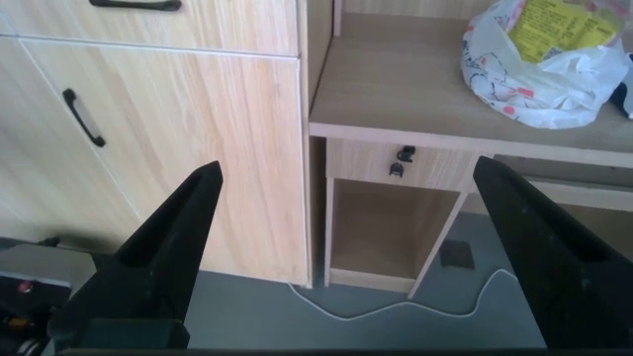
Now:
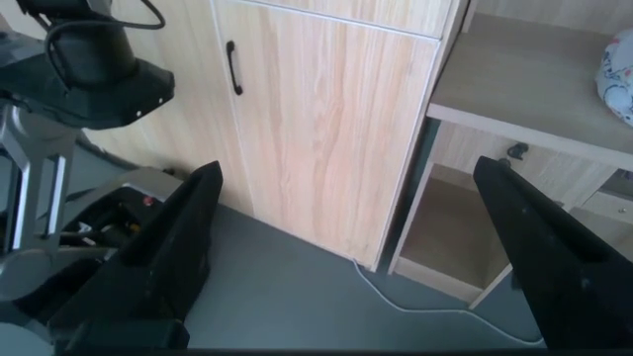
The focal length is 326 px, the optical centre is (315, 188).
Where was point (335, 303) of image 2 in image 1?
[277, 333]
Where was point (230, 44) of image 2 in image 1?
[69, 92]
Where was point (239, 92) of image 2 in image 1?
[101, 143]
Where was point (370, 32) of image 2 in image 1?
[223, 59]
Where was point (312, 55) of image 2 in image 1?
[168, 92]
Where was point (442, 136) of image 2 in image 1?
[332, 152]
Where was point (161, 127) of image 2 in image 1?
[24, 194]
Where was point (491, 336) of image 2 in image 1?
[432, 320]
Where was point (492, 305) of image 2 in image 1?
[427, 289]
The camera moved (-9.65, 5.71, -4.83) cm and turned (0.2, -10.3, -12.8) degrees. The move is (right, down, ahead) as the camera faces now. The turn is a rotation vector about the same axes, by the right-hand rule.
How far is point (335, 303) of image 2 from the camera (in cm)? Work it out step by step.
In image 1: (277, 333)
Lens distortion: small
With the camera's turn undone = (277, 333) rotated by (-0.2, 10.3, 12.8) degrees = (304, 327)
Shift in x = 304 - 335 = -31 px
Pixels from centre = 304 - 315 = -11 px
Depth = (focal length * move right - pixels from centre * move ahead) / shift = (326 * (-9.65) - (-11) * (-4.83)) / (-31) = (-3145.9 - 53.13) / (-31) = -3199.03 / (-31) = 103.2 cm
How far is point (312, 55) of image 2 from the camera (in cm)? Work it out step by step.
In image 1: (168, 92)
Lens distortion: small
With the camera's turn undone = (168, 92) rotated by (-0.2, 10.3, 12.8) degrees = (256, 76)
Shift in x = 256 - 312 = -56 px
Pixels from centre = 256 - 315 = -59 px
Depth = (focal length * move right - pixels from centre * move ahead) / shift = (326 * (-9.65) - (-59) * (-4.83)) / (-56) = (-3145.9 - 284.97) / (-56) = -3430.87 / (-56) = 61.3 cm
